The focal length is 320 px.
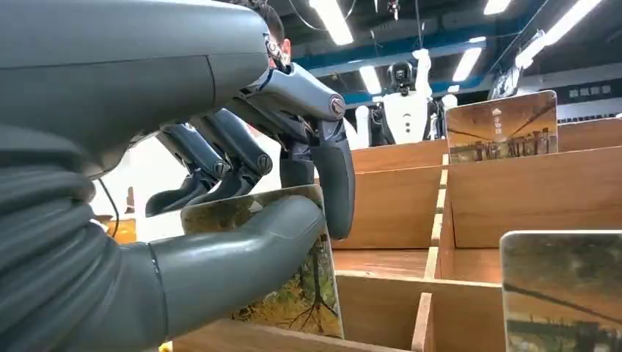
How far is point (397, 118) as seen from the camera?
2.007m

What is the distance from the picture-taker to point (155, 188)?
0.597 metres
